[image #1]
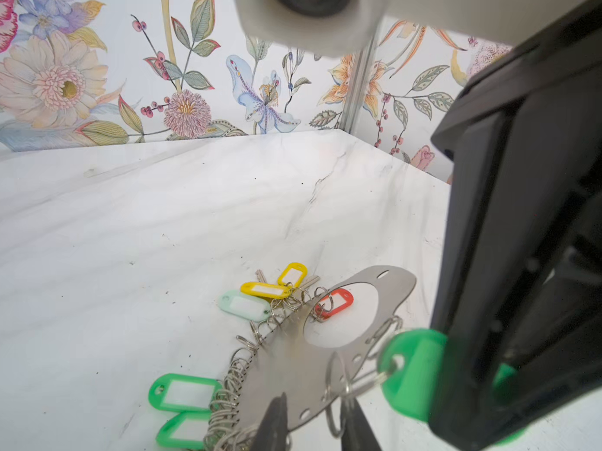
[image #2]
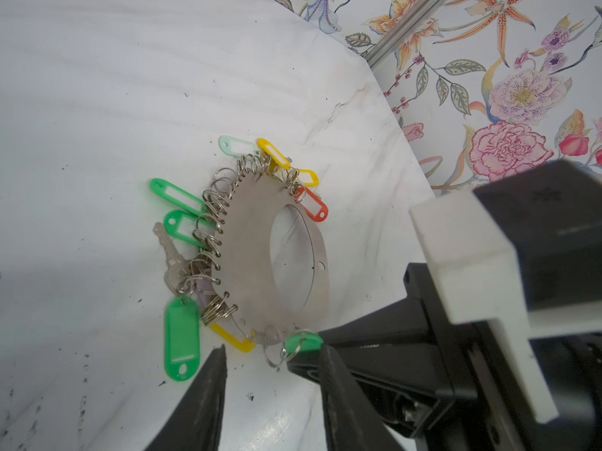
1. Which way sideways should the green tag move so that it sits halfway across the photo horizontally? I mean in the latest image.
right
